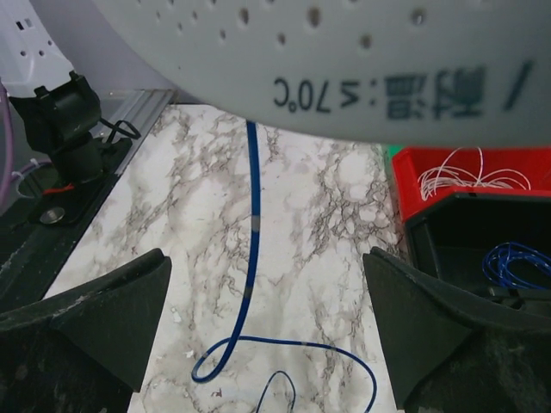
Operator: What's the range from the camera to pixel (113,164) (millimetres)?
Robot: 522 mm
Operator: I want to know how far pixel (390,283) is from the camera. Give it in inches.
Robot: 4.4 in
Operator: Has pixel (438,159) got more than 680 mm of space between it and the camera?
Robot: No
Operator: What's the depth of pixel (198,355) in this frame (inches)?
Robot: 12.3 in
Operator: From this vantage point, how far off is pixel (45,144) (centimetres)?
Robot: 42.2 cm
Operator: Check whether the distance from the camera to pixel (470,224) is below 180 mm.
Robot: No
